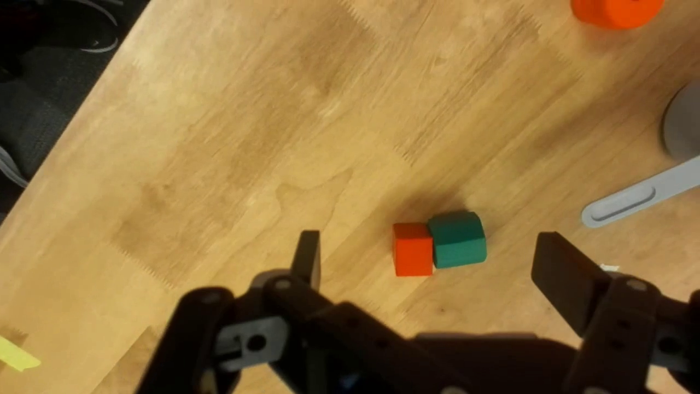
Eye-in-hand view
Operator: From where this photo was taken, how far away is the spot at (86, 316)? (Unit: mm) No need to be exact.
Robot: 361
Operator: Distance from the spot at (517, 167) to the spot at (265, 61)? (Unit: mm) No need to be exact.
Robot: 210
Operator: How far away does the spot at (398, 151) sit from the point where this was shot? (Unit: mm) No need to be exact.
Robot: 315
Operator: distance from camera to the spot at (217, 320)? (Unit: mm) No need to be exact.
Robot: 98
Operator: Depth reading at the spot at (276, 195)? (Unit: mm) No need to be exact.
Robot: 327
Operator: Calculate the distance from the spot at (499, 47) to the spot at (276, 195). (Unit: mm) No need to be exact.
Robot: 203
